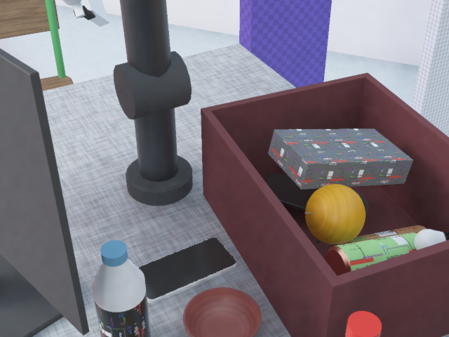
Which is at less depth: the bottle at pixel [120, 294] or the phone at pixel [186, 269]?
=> The bottle is in front.
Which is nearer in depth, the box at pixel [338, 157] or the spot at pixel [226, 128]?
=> The nearer one is the box at pixel [338, 157].
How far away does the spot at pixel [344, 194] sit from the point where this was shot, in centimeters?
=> Maybe 83.0 cm.
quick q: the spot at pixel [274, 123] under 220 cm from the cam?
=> yes
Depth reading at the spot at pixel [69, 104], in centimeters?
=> I'd estimate 133.2 cm.
